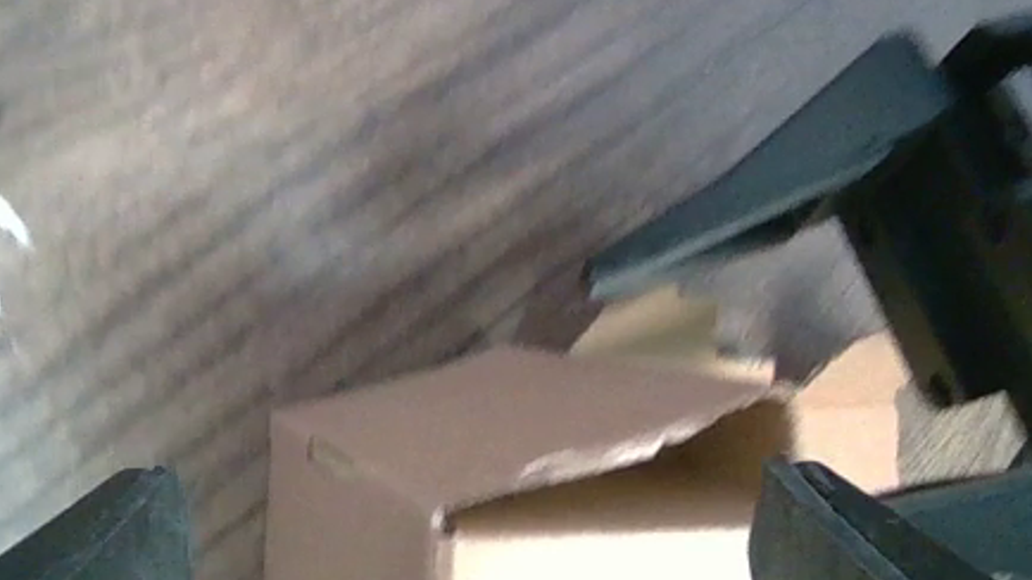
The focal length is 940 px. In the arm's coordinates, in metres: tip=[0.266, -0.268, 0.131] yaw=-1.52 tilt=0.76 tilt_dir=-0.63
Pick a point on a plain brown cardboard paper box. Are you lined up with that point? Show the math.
Plain brown cardboard paper box: pixel (507, 528)
Spot straight below the gripper: (179, 406)
Error right in the image ~ 0.021 m
Error up in the image ~ -0.009 m
Image right, in the arm's axes = (cos(yaw), sin(yaw)) = (cos(-1.52), sin(-1.52)) = (0.051, -0.999)
Image up, in the arm's axes = (-sin(yaw), cos(yaw)) = (0.999, 0.051)
Move = error right * image right + error up * image up = 0.021 * (0.051, -0.999) + (-0.009) * (0.999, 0.051) = (-0.008, -0.021) m
New position = tip + move = (0.266, -0.268) + (-0.008, -0.021) = (0.258, -0.289) m
Distance to move = sqrt((-0.008)**2 + (-0.021)**2) = 0.022 m
Lined up (within 0.02 m)? 0.022 >= 0.02, so no
